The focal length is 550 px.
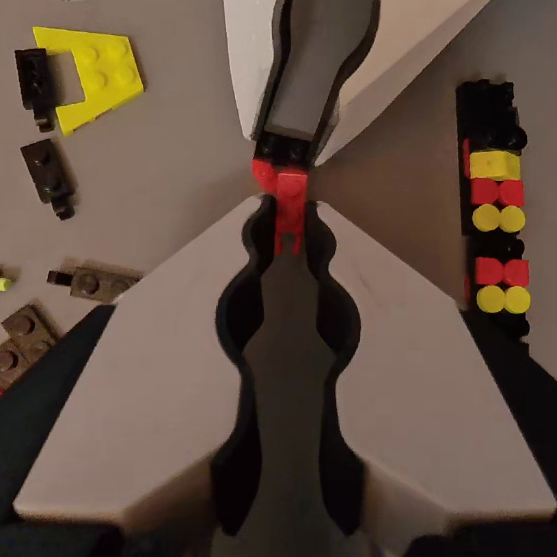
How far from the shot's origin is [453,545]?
2.42 inches

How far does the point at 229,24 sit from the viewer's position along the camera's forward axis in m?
0.13

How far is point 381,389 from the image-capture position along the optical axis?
0.263 feet

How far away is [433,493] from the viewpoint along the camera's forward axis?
0.07m

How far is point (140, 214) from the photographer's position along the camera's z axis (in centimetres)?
15.4

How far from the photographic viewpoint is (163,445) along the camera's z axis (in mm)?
73

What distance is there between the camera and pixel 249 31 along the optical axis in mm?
127
